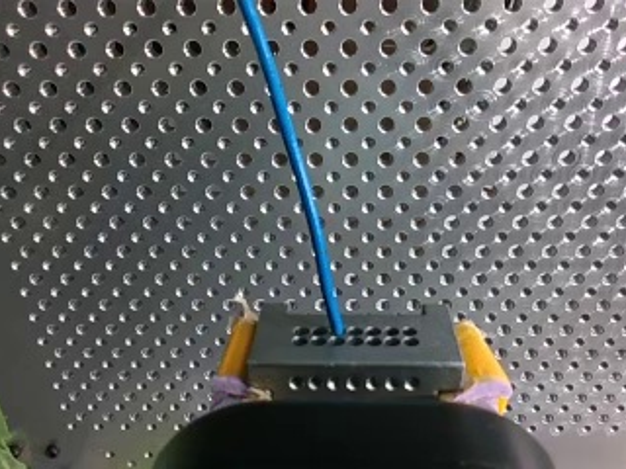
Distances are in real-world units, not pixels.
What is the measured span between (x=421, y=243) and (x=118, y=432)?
266 millimetres

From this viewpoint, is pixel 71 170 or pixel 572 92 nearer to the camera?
pixel 572 92

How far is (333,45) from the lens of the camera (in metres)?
0.296

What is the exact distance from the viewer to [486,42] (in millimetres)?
290

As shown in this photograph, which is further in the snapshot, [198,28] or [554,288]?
[554,288]

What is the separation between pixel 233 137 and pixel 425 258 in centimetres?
13.1

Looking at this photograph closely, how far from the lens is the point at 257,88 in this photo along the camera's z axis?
0.308 meters

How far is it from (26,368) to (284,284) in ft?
0.632

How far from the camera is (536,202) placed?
1.073 feet

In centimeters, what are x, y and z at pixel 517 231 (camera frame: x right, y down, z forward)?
(11.9, -0.2, 33.6)

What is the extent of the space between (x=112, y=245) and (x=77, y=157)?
56mm

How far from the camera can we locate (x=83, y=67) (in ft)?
1.019

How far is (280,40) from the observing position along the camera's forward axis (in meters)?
0.296

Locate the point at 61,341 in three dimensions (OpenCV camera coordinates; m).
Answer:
(-0.165, 0.070, 0.399)

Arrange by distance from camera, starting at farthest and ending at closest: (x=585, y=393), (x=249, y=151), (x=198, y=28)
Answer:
(x=585, y=393) > (x=249, y=151) > (x=198, y=28)

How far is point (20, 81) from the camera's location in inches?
12.45

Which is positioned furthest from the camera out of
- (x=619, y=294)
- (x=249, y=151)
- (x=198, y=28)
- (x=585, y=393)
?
(x=585, y=393)

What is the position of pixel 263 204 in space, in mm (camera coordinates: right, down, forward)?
(-29, -17, 342)

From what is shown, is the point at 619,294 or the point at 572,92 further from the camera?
the point at 619,294

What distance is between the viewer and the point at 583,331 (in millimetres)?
366

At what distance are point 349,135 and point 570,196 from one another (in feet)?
0.423

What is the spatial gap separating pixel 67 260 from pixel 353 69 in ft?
0.681

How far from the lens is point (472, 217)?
33.4 cm
